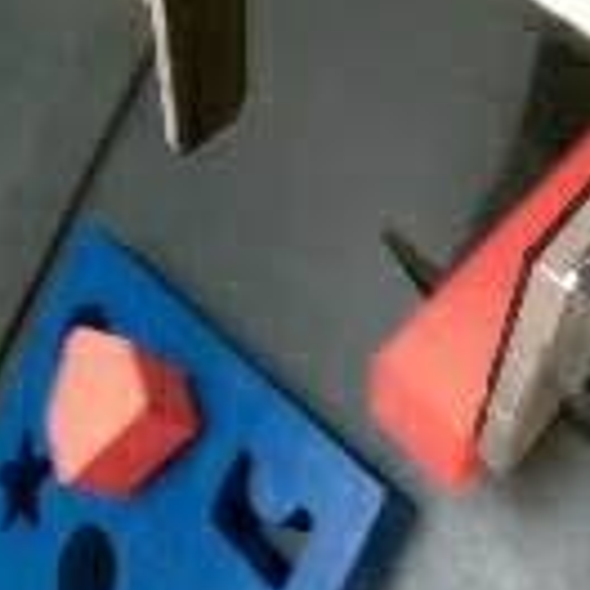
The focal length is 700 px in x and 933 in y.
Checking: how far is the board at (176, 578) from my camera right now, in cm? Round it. 34 cm
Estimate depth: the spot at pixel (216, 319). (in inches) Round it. 17 in
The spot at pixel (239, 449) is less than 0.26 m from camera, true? no
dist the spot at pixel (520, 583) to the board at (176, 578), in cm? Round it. 16 cm
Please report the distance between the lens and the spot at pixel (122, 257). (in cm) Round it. 40 cm
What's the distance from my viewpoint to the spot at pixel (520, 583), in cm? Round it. 31 cm
